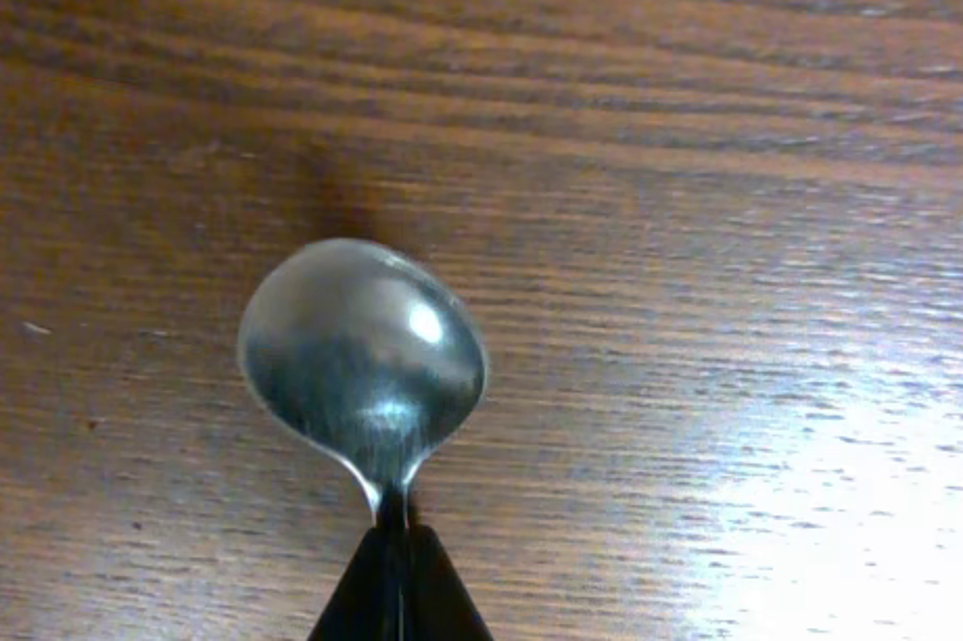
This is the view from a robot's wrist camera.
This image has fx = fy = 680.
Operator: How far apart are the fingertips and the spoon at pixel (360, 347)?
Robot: 3.4cm
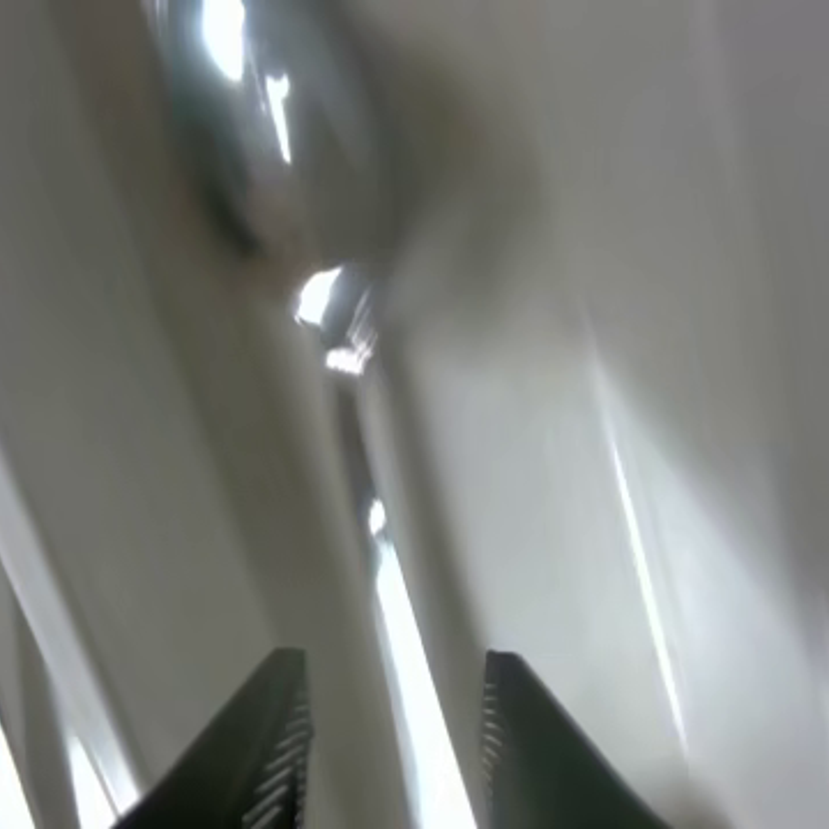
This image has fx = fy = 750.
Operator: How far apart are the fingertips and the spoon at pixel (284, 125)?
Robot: 9.3cm
